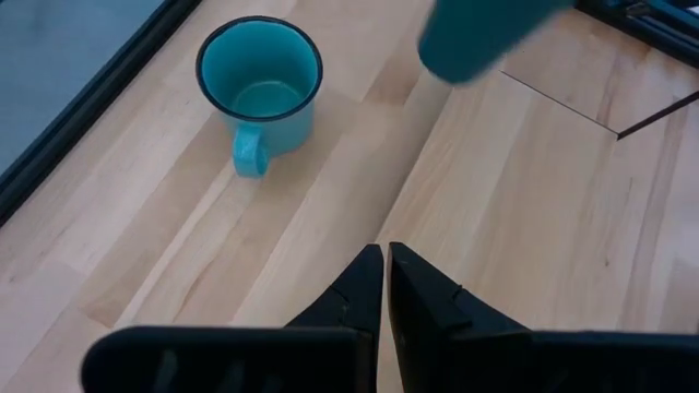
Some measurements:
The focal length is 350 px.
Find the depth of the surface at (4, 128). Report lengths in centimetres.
120 centimeters.
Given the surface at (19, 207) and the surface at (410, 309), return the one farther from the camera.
The surface at (19, 207).
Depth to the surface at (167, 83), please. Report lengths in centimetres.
41 centimeters.
